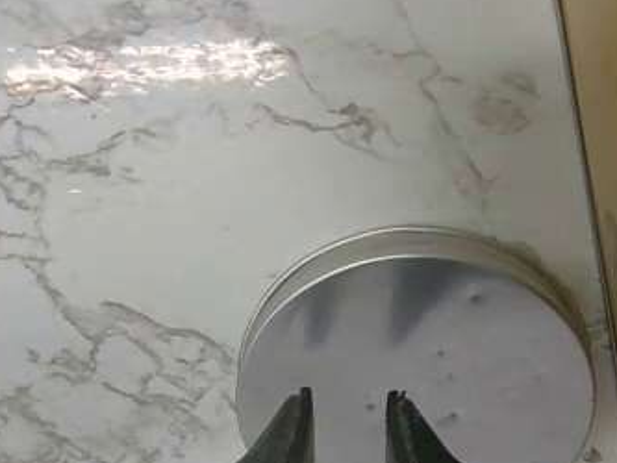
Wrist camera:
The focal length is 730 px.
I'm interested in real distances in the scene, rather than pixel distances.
Measure the straight-line distance from pixel x=80, y=189 to pixel x=54, y=93. Roughly is fine. -> Approx. 2 cm
So how far away from us is pixel x=80, y=189 in this picture? Roughly is fine. -> Approx. 16 cm
Answer this for the image: pixel x=125, y=341 closer to the camera than pixel x=10, y=34? -> No
How far is pixel x=54, y=93 from where the picture was taken? Roughly is fine. -> Approx. 16 cm
Please tell me the depth of pixel x=404, y=245 as seen from the camera. Roughly is fine. -> Approx. 15 cm
Depth estimate for pixel x=586, y=80, please. Roughly is fine. -> Approx. 13 cm
Tell me the distance between pixel x=10, y=34 and pixel x=586, y=80. Roughly is fine. -> Approx. 11 cm
